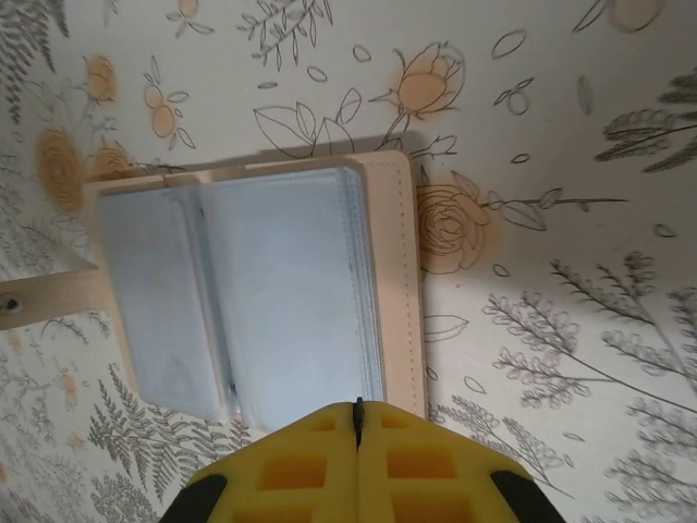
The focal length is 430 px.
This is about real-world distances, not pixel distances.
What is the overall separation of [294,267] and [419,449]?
80 millimetres

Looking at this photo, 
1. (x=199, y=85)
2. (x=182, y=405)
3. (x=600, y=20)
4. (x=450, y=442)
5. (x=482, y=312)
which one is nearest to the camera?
(x=450, y=442)

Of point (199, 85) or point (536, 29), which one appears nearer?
point (536, 29)

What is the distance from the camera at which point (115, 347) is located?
8.60 inches

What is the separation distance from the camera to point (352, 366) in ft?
0.455

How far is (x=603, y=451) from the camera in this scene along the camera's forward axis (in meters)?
0.115

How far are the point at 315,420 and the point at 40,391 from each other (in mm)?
280

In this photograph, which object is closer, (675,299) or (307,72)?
(675,299)

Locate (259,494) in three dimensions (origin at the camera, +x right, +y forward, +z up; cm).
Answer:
(-1.3, 6.0, -3.3)

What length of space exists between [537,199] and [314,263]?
2.65 inches

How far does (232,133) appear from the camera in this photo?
0.148 metres

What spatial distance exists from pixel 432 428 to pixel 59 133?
0.213m

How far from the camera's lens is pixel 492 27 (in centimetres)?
10.2

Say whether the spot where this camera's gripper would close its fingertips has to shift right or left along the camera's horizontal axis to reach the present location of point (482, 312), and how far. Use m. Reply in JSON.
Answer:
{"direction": "right", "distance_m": 0.036}

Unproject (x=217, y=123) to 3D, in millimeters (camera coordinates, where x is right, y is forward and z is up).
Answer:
(-48, 150, 49)

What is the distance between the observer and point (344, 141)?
128 millimetres

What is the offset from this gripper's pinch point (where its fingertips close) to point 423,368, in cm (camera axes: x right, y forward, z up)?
(2.1, 3.6, 0.3)

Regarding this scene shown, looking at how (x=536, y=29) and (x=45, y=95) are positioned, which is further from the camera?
(x=45, y=95)

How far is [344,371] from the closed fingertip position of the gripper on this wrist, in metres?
0.047

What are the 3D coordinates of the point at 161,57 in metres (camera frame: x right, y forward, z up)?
(-0.070, 0.155, 0.075)

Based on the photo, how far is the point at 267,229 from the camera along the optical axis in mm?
141

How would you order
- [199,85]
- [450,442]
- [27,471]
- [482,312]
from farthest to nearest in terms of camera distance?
[27,471] > [199,85] > [482,312] > [450,442]

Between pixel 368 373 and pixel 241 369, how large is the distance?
0.055 m

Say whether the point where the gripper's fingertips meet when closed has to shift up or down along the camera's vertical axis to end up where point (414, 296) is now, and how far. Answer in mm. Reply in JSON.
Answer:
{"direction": "up", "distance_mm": 25}

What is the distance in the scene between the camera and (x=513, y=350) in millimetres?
120

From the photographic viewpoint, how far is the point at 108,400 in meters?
0.235

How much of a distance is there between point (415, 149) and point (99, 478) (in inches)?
11.17
